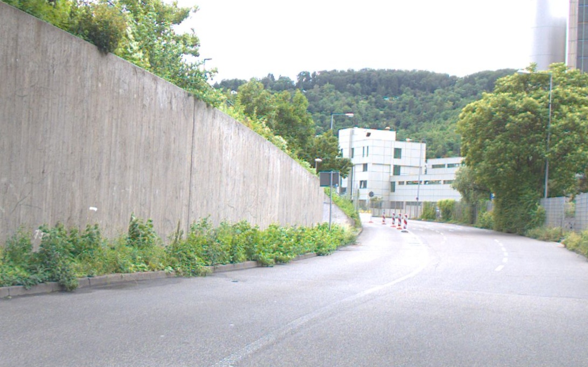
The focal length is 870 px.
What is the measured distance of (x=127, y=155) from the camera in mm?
16619

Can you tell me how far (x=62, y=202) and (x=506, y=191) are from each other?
63.5 metres

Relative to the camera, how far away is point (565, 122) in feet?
207

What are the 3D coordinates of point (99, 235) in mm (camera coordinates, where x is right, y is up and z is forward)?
(-3259, -842, 14402)

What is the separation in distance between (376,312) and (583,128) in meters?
56.7

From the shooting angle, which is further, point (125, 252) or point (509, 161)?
point (509, 161)

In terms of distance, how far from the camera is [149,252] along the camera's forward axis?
52.1 ft

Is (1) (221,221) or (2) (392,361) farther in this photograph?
(1) (221,221)

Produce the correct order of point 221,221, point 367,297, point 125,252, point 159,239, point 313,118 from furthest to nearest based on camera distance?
point 313,118 → point 221,221 → point 159,239 → point 125,252 → point 367,297

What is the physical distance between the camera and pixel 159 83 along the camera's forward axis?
58.9ft

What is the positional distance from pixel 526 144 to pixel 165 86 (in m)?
50.7

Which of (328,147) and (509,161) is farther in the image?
(328,147)

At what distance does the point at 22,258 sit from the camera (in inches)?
479

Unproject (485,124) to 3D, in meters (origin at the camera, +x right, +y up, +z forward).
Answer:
(14.72, 4.41, 68.71)

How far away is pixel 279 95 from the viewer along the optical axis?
202ft

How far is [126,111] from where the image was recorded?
651 inches

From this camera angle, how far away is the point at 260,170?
2622cm

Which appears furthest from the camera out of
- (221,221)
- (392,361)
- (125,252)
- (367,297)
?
(221,221)

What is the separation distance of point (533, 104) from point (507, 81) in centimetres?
556

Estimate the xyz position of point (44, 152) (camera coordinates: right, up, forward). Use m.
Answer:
(-4.07, 0.49, 13.92)

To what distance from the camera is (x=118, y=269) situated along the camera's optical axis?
14.0m

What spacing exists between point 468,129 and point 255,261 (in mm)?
49955

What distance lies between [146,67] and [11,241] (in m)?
6.82
